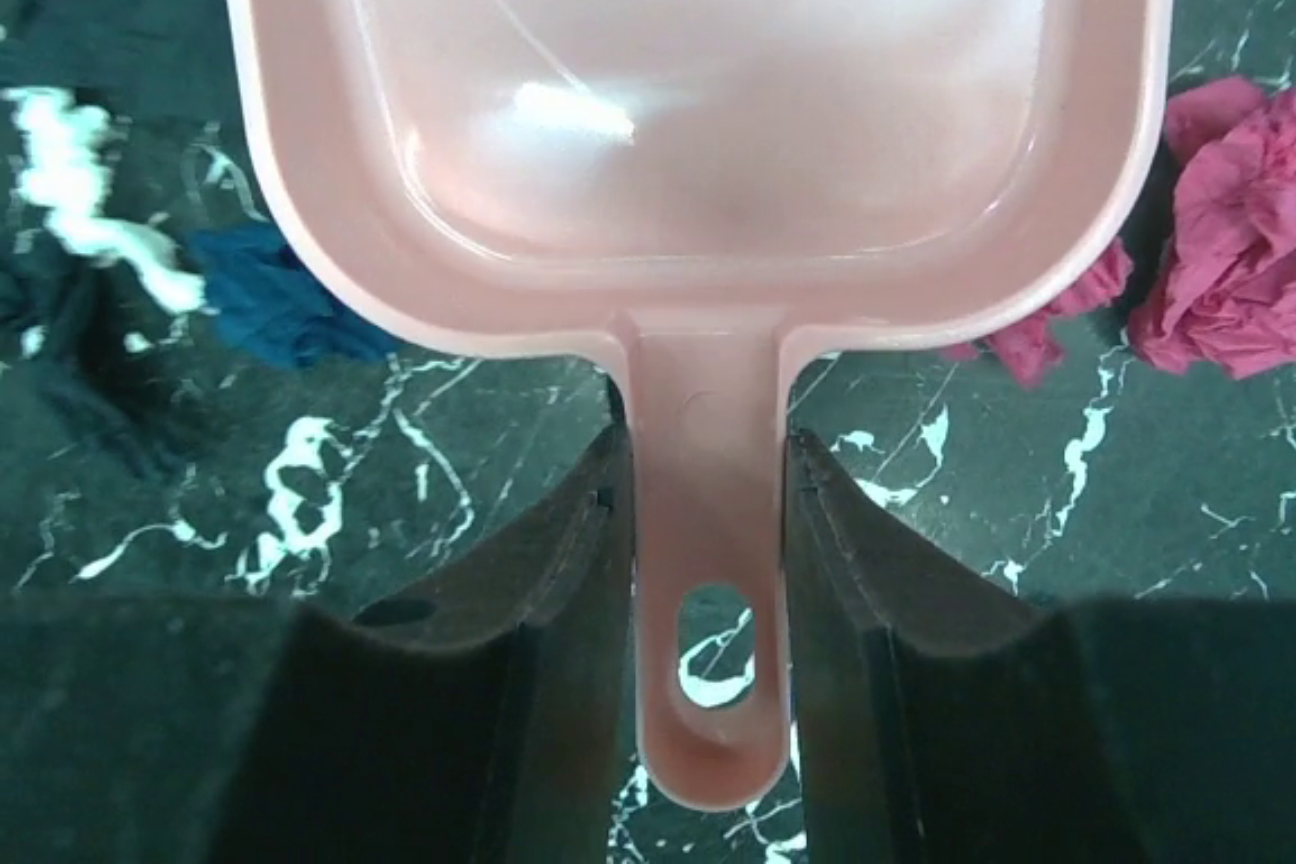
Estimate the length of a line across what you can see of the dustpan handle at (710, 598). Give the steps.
Actual size: about 7.6 cm
Endpoints: (702, 333), (717, 809)
Size in pixels = sqrt((717 - 702)^2 + (809 - 333)^2) = 476 px
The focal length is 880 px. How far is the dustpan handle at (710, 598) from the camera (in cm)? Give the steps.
Depth = focal length * actual size / size in pixels = 880 * 7.6 / 476 = 14.1 cm
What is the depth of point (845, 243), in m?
0.154
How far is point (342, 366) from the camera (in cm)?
24.7
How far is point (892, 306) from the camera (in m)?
0.136
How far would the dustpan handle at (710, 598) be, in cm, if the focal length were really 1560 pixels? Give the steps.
Depth = focal length * actual size / size in pixels = 1560 * 7.6 / 476 = 24.9 cm
